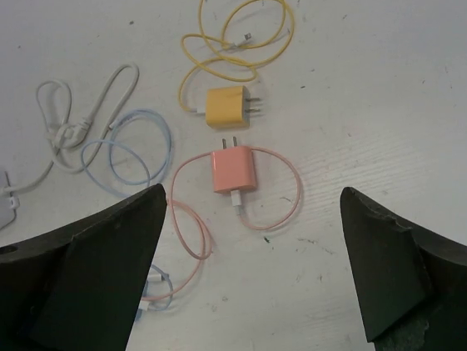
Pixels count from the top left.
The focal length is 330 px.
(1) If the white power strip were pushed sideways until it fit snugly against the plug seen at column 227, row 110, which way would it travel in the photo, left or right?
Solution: Right.
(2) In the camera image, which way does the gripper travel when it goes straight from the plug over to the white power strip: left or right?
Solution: Left.
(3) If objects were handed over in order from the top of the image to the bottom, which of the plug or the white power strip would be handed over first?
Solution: The plug.
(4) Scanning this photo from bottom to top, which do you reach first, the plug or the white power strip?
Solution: The white power strip.
